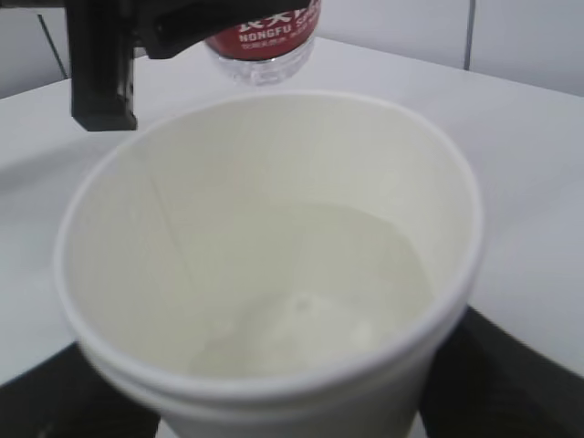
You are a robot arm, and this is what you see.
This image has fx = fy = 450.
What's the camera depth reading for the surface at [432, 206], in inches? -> 3.7 in
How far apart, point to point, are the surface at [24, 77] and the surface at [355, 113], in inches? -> 29.7 in
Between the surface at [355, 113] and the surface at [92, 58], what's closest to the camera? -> the surface at [355, 113]
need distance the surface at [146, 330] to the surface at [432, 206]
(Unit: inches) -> 2.5 in
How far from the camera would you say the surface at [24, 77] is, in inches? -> 27.6 in
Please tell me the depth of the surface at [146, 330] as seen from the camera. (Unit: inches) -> 3.6 in
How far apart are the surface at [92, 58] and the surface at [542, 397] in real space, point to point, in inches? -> 5.8 in
